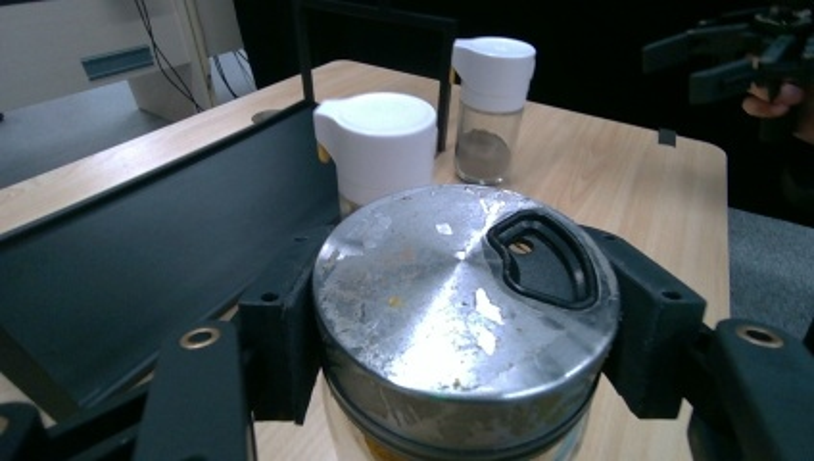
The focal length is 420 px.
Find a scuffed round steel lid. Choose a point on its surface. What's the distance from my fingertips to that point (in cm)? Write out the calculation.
Where the fingertips would meet: pixel (442, 258), depth: about 11.4 cm
Scuffed round steel lid: pixel (461, 296), depth: about 7.4 cm
Ahead = object depth - fingertip depth = 7.4 - 11.4 = -4.0 cm
Right of the fingertips: about 0.0 cm
Down from the fingertips: about 0.4 cm
Total distance = sqrt(ahead^2 + right^2 + down^2) = sqrt((-4.0)^2 + 0.0^2 + 0.4^2) = 4.0 cm
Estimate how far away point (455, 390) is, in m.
0.060
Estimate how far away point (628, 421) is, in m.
0.239
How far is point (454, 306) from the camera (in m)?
0.073
